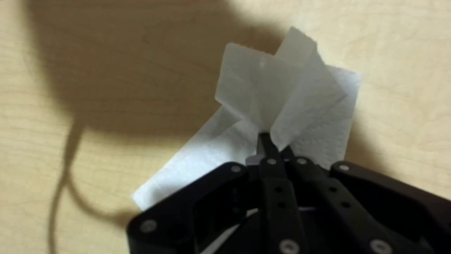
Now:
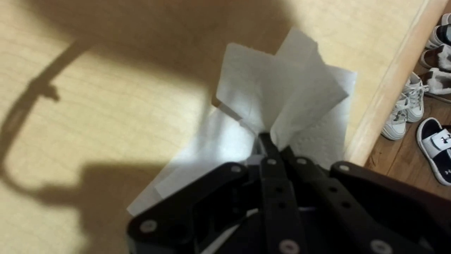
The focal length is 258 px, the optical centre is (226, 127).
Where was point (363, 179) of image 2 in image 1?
on the gripper
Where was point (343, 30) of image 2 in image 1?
[426, 23]
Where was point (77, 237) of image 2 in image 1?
out of view
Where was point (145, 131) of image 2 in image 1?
hidden
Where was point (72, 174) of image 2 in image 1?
hidden
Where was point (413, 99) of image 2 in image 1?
out of view
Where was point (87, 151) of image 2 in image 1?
hidden
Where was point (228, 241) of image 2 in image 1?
on the gripper
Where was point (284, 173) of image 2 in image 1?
on the gripper
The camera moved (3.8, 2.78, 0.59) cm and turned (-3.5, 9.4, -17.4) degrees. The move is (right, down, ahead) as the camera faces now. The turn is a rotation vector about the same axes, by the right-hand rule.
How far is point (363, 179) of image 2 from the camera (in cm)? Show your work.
In image 1: it moves with the camera, so can't triangulate
Depth ≈ 11.1 cm
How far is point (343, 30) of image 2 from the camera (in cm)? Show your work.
In image 1: (426, 23)
Lens distortion: small
Corrected for the turn = (426, 23) rotated by (3.5, -9.4, 17.4) degrees = (390, 70)
Parallax in x = 390 - 343 = 47 px
Pixels from centre = 390 - 226 = 164 px
Depth = (focal length · move right - pixels from centre · move ahead) / parallax = (258 · 3.8 - 164 · 0.59) / 47 = (980.4 - 96.76) / 47 = 883.64 / 47 = 18.8 cm
